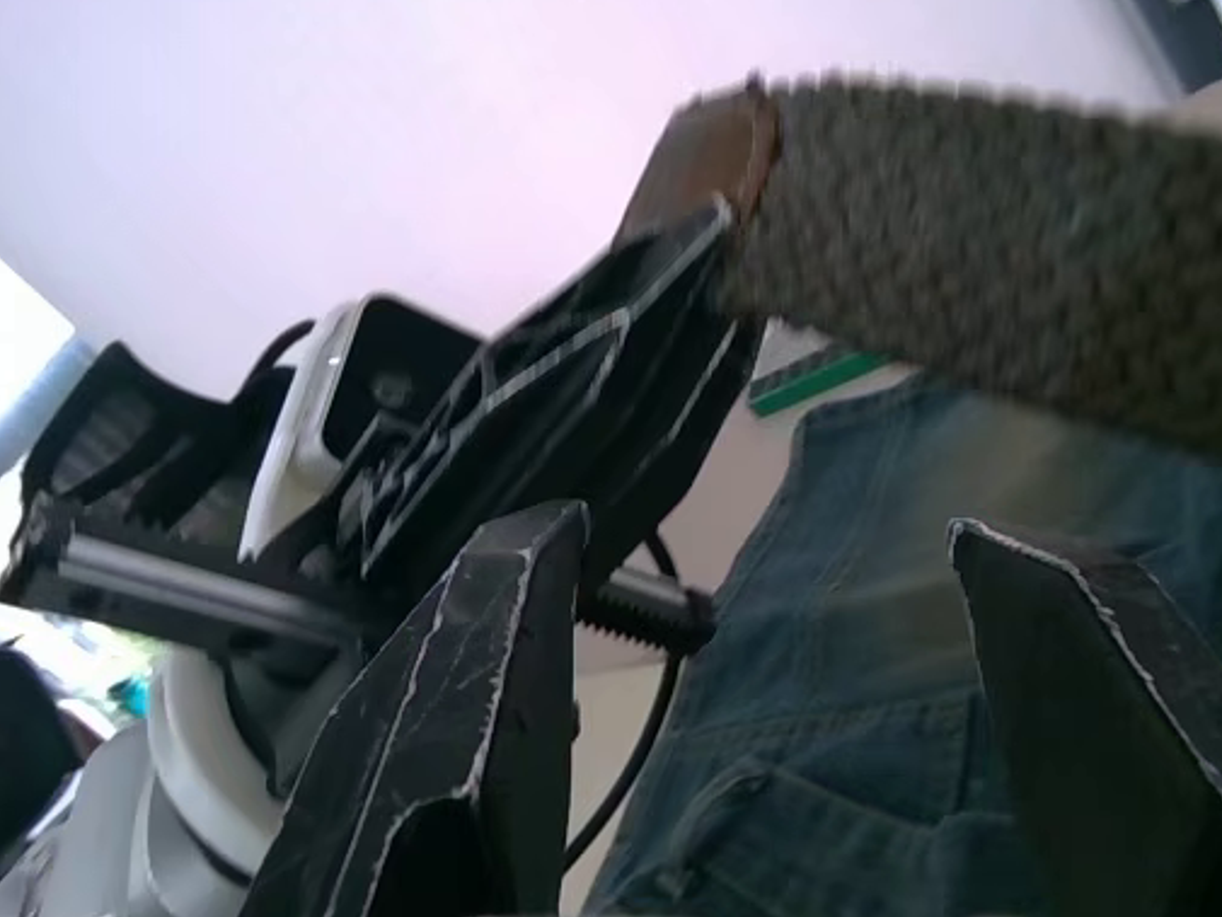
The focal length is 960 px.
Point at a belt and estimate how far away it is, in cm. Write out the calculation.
Location: (1099, 284)
Edges: (1044, 408), (1106, 112)
Size in the image = √((1106 - 1044)² + (408 - 112)²) = 302 px
True size ≈ 2.9 cm
Depth = focal length × true size / size in the image = 960 × 2.9 / 302 = 9.2 cm
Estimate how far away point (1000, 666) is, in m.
0.093
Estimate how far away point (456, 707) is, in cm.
6.5
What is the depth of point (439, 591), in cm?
7.6
